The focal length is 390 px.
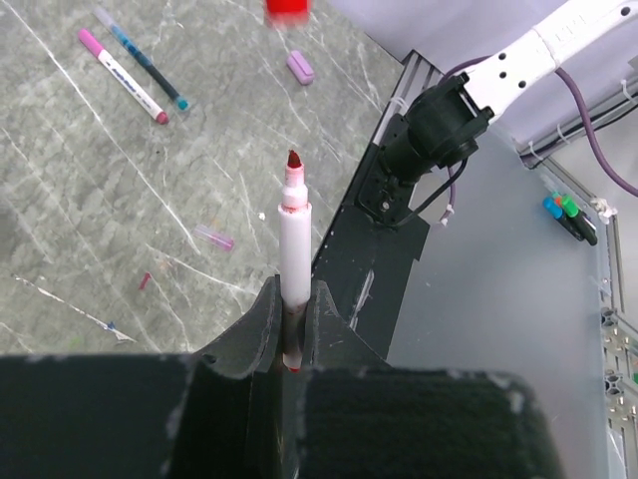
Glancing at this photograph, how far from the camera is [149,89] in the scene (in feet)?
1.366

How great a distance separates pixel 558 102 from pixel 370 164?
407 millimetres

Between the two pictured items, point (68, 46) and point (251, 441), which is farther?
point (68, 46)

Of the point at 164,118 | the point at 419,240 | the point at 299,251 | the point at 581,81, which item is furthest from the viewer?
the point at 581,81

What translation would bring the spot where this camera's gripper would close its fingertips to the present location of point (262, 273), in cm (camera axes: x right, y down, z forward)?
(-5.0, 1.4, 24.7)

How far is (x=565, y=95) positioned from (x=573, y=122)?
0.048 metres

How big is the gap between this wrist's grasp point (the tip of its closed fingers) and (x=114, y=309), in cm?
23.8

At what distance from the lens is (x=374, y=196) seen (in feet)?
1.634

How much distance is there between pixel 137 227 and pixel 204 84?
0.655ft

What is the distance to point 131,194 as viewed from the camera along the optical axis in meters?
0.363

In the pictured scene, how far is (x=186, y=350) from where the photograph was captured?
33.4cm

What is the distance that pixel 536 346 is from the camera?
21.76 inches

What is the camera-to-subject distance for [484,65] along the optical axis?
40.3 centimetres

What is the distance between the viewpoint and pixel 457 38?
2.179 feet

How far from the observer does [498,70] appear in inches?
15.71

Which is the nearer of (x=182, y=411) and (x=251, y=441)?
(x=182, y=411)

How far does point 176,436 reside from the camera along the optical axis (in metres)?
0.034

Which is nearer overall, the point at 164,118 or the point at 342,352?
the point at 342,352

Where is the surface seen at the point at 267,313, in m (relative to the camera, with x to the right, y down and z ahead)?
(-0.014, 0.020, 0.107)

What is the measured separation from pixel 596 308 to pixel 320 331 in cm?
75.4

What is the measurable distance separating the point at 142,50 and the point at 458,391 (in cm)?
50.2

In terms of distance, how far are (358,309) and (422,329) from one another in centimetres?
9.1

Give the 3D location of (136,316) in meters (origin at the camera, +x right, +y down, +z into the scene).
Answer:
(-0.152, 0.063, 0.326)

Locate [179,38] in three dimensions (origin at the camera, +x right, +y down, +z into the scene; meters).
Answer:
(-0.164, -0.243, 0.462)

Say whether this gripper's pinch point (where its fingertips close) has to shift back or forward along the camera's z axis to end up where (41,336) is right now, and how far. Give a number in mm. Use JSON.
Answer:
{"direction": "forward", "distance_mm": 140}

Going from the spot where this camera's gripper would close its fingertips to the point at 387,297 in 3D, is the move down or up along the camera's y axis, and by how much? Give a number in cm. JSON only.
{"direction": "down", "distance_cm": 4.7}

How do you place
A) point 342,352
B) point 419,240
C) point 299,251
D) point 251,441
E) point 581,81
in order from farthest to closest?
1. point 581,81
2. point 419,240
3. point 299,251
4. point 342,352
5. point 251,441
